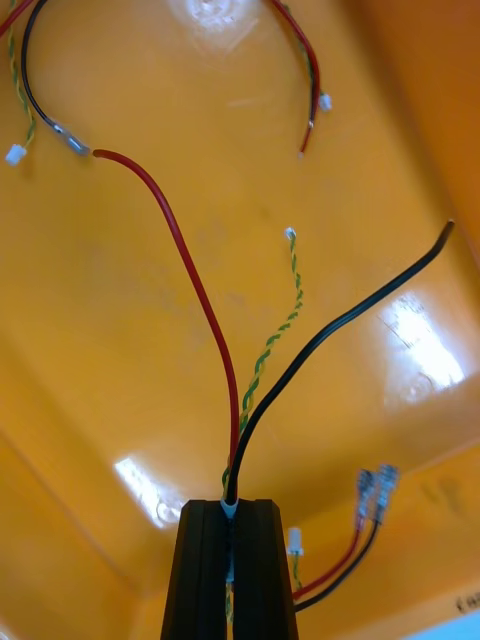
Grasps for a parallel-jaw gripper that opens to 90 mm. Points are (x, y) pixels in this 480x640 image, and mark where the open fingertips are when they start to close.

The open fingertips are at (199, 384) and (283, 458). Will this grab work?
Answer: Yes

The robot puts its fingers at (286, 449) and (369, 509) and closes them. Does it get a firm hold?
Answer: No

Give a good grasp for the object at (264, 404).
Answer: [[223, 475], [279, 370]]

